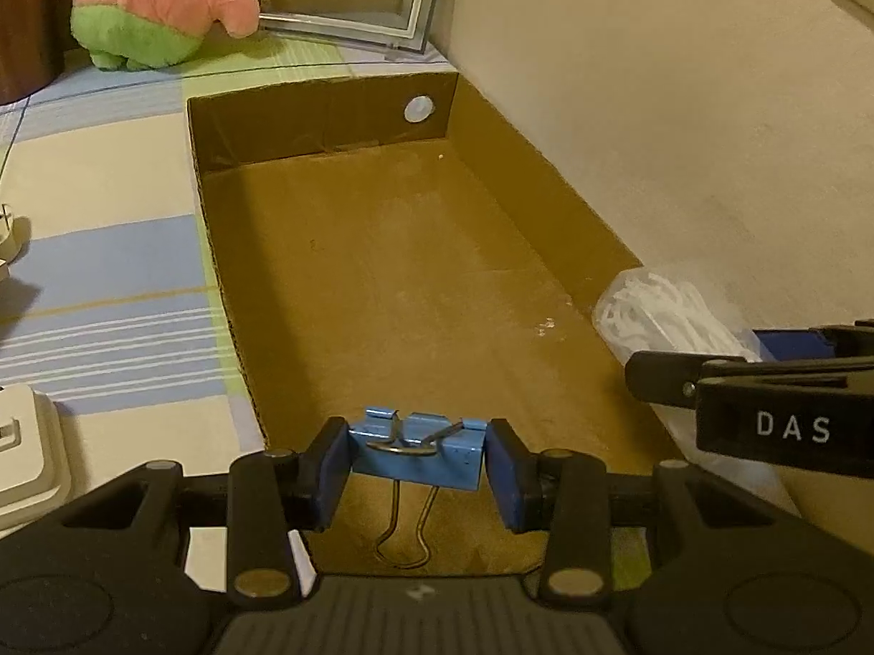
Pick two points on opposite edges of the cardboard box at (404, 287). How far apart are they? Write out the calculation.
Actual size ≈ 23.2 cm
Endpoints: (228, 319), (626, 249)
Apparent size = sqrt((626 - 228)^2 + (319 - 249)^2) = 404 px
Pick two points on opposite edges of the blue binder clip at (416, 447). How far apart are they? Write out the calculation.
Actual size ≈ 3.3 cm
Endpoints: (355, 440), (481, 455)
Apparent size = sqrt((481 - 355)^2 + (455 - 440)^2) = 127 px
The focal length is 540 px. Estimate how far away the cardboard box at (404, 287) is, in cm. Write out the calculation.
Distance = focal length * actual size / apparent size = 540 * 23.2 / 404 = 31.0 cm
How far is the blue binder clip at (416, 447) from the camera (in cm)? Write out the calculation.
Distance = focal length * actual size / apparent size = 540 * 3.3 / 127 = 14.0 cm
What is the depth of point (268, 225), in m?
0.345
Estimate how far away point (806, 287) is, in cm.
25.2
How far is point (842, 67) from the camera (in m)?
0.196
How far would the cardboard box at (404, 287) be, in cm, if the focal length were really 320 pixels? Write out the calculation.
Distance = focal length * actual size / apparent size = 320 * 23.2 / 404 = 18.4 cm
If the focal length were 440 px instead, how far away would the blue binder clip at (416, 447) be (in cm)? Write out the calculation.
Distance = focal length * actual size / apparent size = 440 * 3.3 / 127 = 11.4 cm
